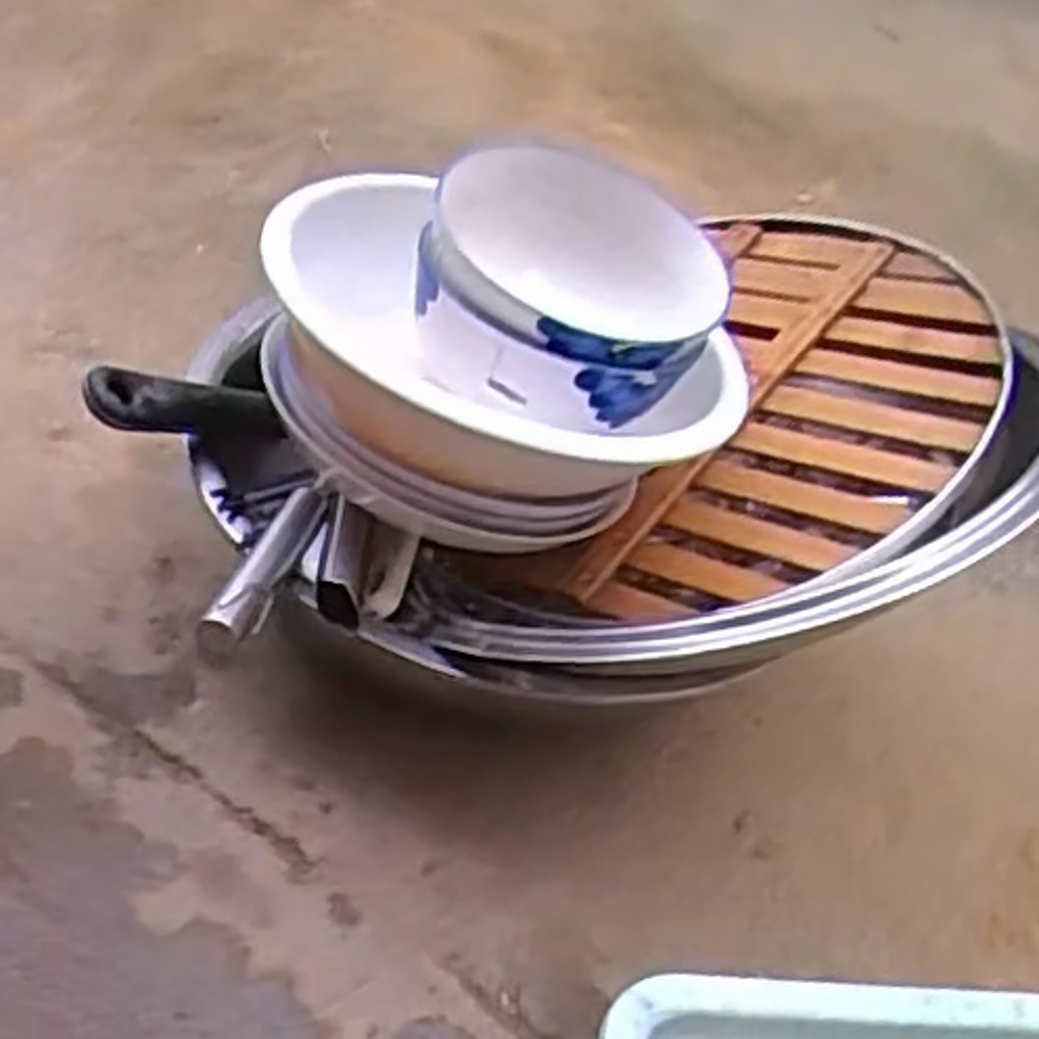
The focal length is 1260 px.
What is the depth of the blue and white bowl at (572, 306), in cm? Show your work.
Opposite edges: (414, 288), (731, 288)
True span ≈ 13.8 cm
Span in the image = 731 - 414 = 317 px
Distance from the camera = focal length × true span / span in the image = 1260 × 13.8 / 317 = 54.9 cm
